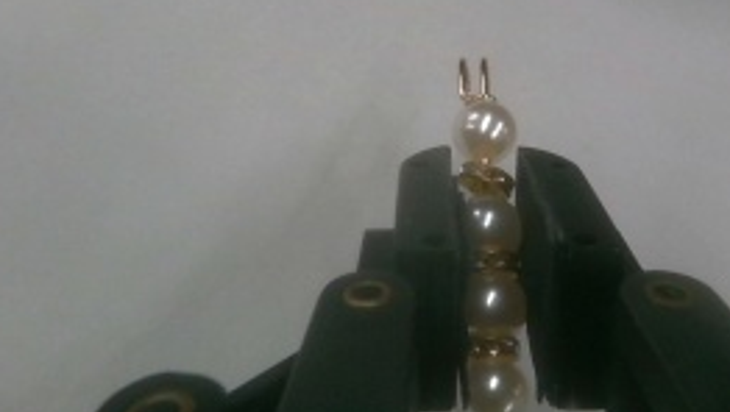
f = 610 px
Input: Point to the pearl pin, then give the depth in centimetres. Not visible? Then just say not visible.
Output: 491,232, 9.2 cm
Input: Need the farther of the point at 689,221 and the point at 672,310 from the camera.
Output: The point at 689,221 is farther.
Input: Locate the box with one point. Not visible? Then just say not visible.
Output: not visible
